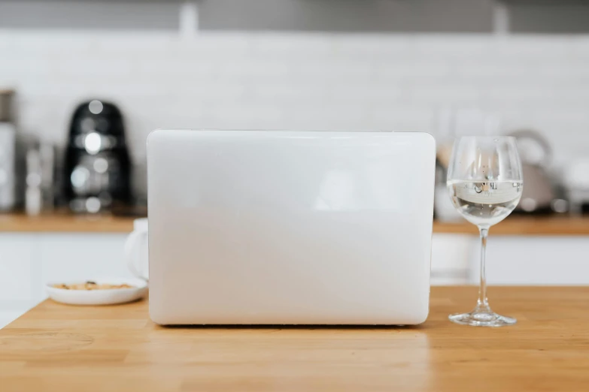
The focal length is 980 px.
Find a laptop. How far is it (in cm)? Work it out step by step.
Position in the image: (289, 227)
Opposite edges: (150, 229), (429, 227)
Size in the image = √((429 − 150)² + (229 − 227)²) = 279 px
True size ≈ 30.7 cm
Distance from the camera = focal length × true size ÷ size in the image = 980 × 30.7 ÷ 279 = 107.8 cm
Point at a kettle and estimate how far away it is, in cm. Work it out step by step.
Position in the image: (535, 171)
Opposite edges: (530, 129), (538, 211)
Size in the image = √((538 − 530)² + (211 − 129)²) = 82 px
True size ≈ 22.0 cm
Distance from the camera = focal length × true size ÷ size in the image = 980 × 22.0 ÷ 82 = 262.9 cm
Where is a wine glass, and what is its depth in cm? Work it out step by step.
Position in the image: (484, 201)
Opposite edges: (482, 326), (485, 137)
Size in the image = √((485 − 482)² + (326 − 137)²) = 189 px
True size ≈ 21.4 cm
Distance from the camera = focal length × true size ÷ size in the image = 980 × 21.4 ÷ 189 = 111.0 cm
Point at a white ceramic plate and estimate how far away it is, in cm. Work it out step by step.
Position in the image: (98, 294)
Opposite edges: (48, 294), (147, 290)
Size in the image = √((147 − 48)² + (294 − 290)²) = 99 px
True size ≈ 12.1 cm
Distance from the camera = focal length × true size ÷ size in the image = 980 × 12.1 ÷ 99 = 119.8 cm
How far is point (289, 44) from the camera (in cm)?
282.0
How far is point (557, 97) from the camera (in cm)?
285.7
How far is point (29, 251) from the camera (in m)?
2.263
